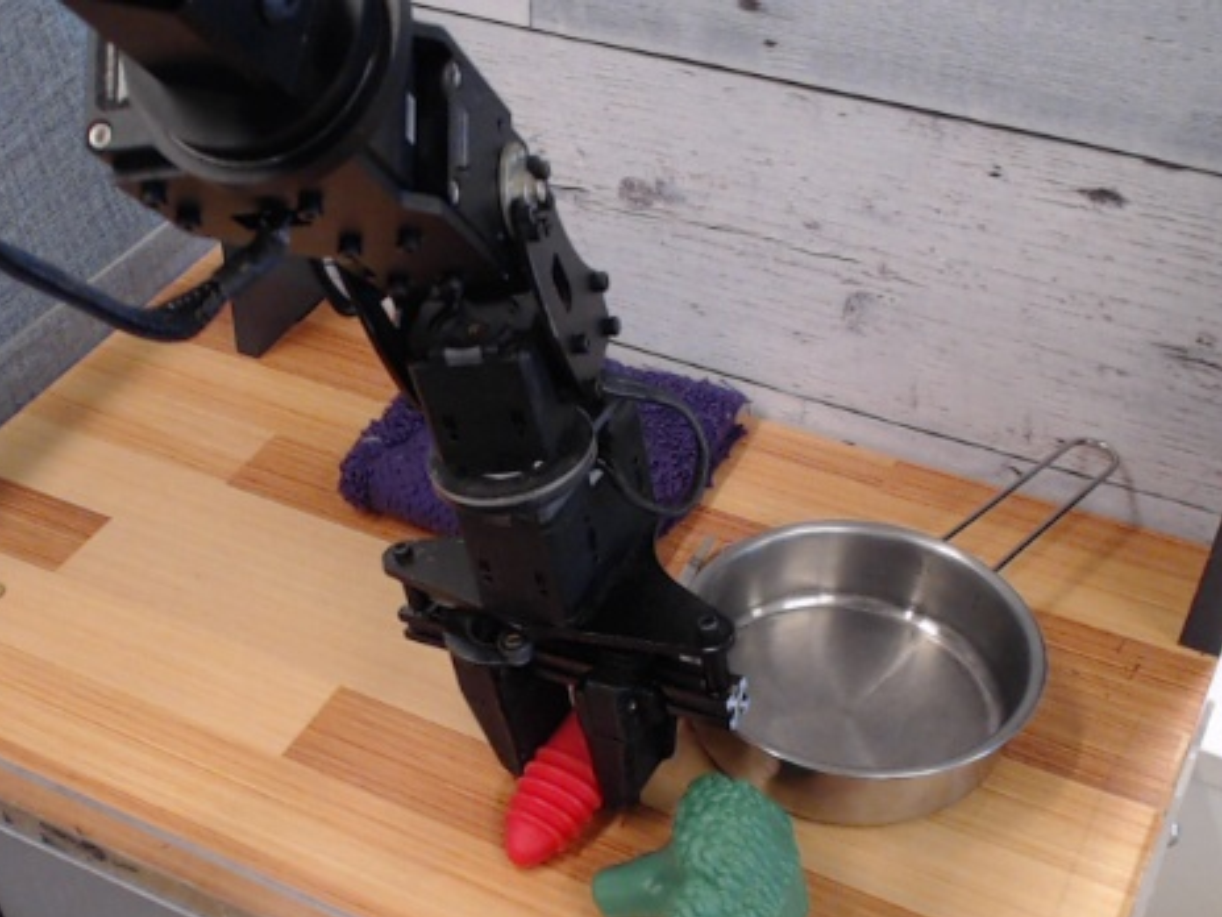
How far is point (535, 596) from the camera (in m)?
0.39
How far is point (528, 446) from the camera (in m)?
0.36
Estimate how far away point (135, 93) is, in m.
0.26
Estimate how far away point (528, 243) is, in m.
0.32
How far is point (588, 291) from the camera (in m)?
0.36
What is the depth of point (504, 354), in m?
0.34
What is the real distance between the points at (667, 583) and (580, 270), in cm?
8.2
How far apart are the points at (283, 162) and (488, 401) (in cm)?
10.5
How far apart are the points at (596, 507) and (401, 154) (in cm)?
12.0
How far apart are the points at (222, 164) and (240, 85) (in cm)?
1.5
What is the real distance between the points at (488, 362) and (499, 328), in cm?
0.8
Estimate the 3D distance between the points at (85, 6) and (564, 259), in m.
0.13
